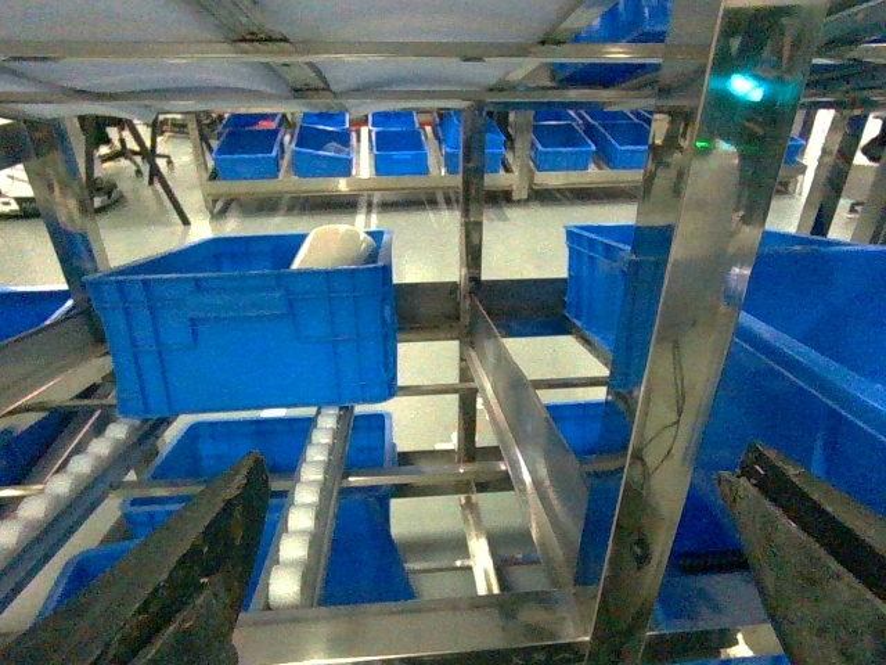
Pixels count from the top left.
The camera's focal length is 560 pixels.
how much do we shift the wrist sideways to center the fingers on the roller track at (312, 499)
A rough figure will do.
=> 0.14 m to the left
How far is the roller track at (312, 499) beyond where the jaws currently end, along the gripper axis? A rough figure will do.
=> around 0.29 m
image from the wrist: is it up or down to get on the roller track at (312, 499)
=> down
